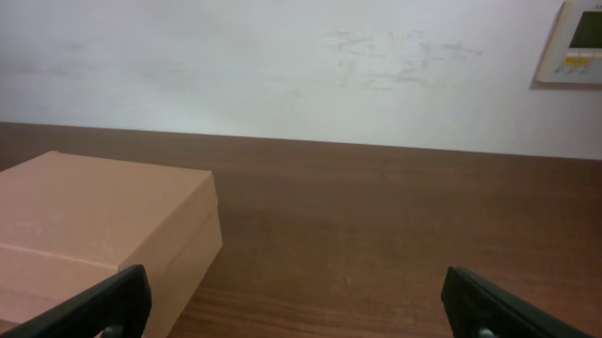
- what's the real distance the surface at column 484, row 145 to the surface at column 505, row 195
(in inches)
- about 6.3in
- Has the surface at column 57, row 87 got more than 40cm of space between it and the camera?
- yes
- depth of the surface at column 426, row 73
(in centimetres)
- about 54.2cm
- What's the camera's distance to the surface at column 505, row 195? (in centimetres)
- about 46.2cm
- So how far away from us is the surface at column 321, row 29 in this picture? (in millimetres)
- about 529mm
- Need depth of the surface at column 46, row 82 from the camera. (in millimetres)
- about 646mm
